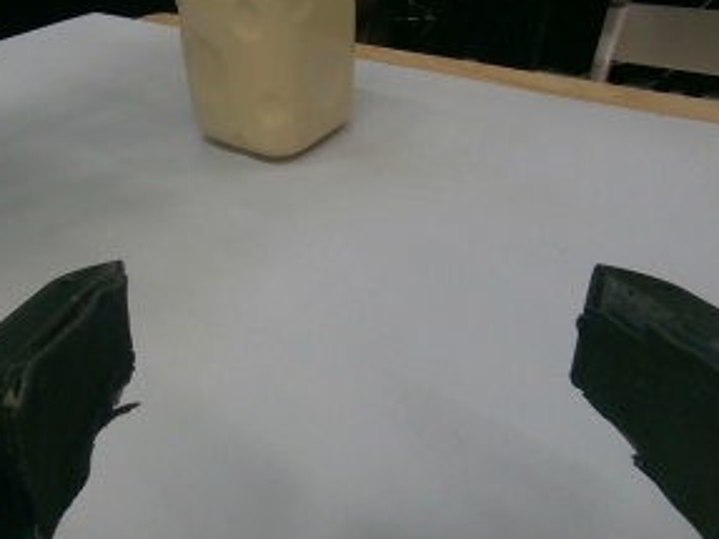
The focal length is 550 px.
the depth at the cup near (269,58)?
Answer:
11.0 in.
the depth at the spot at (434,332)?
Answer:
8.6 in.
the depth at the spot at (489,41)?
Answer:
69.8 in.
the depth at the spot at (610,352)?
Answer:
3.5 in.
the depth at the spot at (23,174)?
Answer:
12.2 in.
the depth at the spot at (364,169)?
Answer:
12.5 in.
